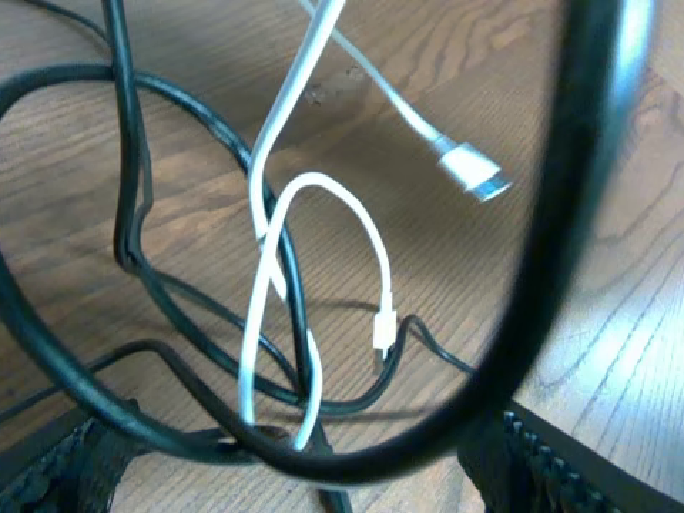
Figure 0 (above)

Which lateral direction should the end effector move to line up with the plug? Right
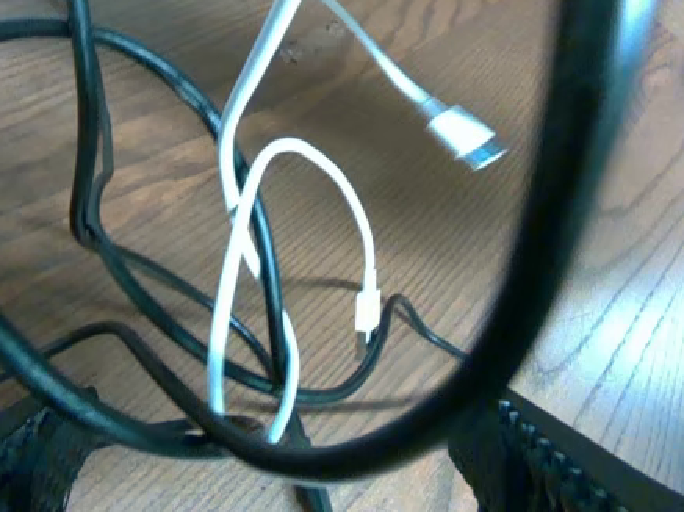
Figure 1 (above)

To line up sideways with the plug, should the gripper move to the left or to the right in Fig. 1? Right
